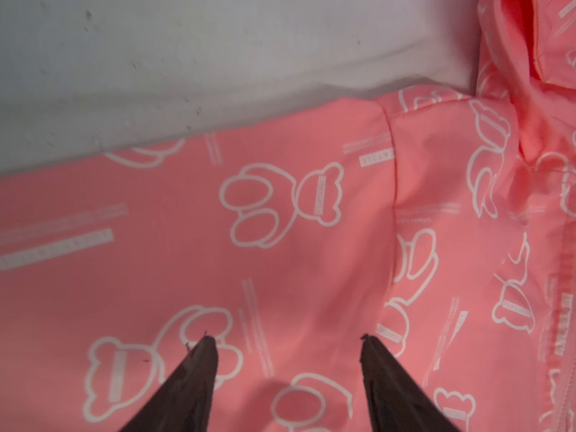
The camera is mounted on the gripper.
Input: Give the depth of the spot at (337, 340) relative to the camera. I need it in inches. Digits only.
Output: 4.8
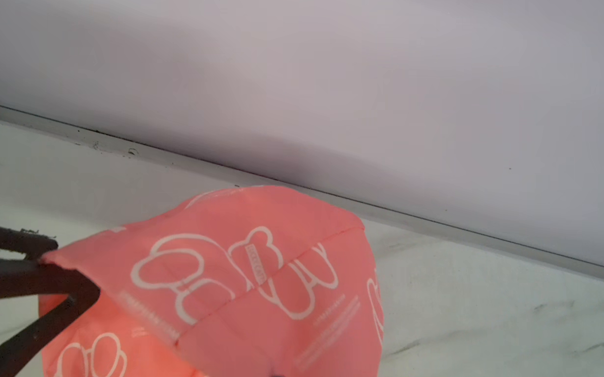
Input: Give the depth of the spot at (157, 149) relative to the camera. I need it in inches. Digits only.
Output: 14.1
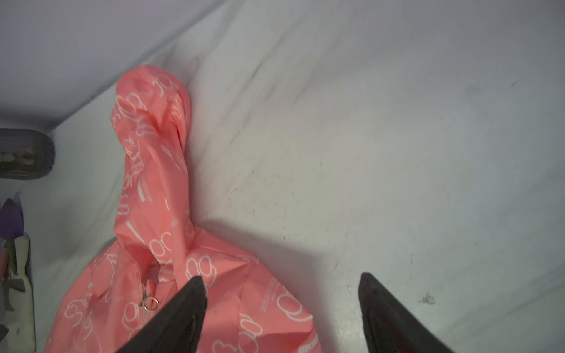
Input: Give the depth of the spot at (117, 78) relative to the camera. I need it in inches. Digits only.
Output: 15.6
